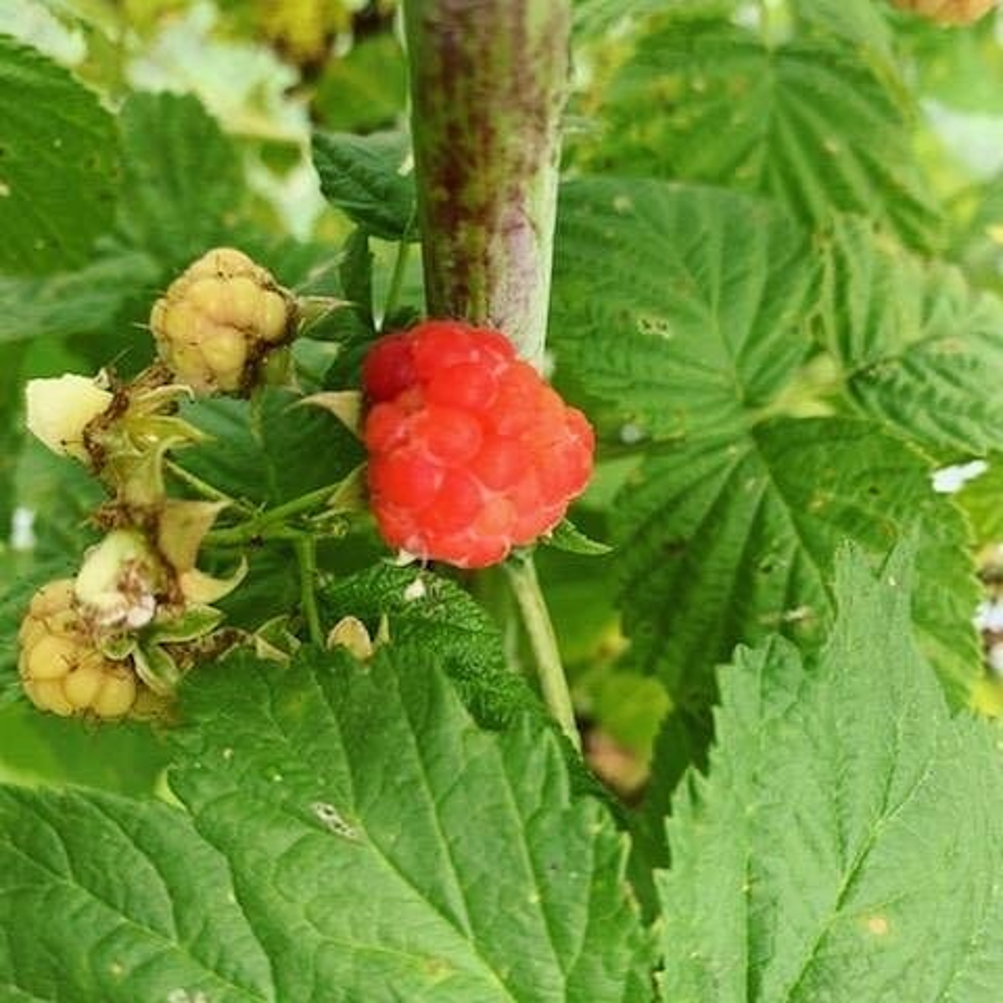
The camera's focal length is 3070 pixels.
Operator: Grasp planning: width of the unripe green berry at (222, 322) in mm?
Robot: 11 mm
Operator: What is the distance between the camera and the green leaf at (782, 548)?
(1) 309 mm
(2) 596 mm
Robot: (1) 309 mm
Operator: How far back from the lens is the red raspberry at (467, 444)?
(1) 345 mm
(2) 230 mm
Robot: (2) 230 mm
Operator: Need depth of the unripe green berry at (222, 322) from the camera.
(1) 239 mm
(2) 496 mm
Robot: (1) 239 mm
